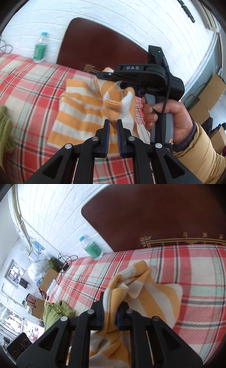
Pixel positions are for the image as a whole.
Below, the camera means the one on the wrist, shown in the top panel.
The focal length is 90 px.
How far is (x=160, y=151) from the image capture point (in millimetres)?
57

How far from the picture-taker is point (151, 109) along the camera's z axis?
0.454 feet

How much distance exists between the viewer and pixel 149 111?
140 millimetres

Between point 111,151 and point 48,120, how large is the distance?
17.5cm

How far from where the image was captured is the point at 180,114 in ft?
0.381

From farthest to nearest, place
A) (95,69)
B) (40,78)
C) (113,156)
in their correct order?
(95,69)
(40,78)
(113,156)

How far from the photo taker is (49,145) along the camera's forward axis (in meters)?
0.128

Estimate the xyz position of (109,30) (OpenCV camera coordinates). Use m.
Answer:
(-0.019, -0.319, 0.312)

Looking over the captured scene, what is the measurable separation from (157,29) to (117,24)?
0.238 metres

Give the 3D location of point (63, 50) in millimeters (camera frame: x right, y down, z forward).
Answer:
(-247, -241, 330)

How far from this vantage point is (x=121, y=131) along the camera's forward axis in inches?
3.63

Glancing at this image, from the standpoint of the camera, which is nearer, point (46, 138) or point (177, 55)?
point (46, 138)

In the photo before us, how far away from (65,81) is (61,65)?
0.162 metres

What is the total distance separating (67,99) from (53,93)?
0.219ft

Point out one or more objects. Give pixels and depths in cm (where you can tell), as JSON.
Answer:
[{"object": "dark headboard", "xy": [99, 46], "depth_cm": 36.1}, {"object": "plaid bedcover", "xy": [28, 90]}]

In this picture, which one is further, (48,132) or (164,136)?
(48,132)

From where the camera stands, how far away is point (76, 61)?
38.8 cm

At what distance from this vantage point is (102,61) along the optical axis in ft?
1.370
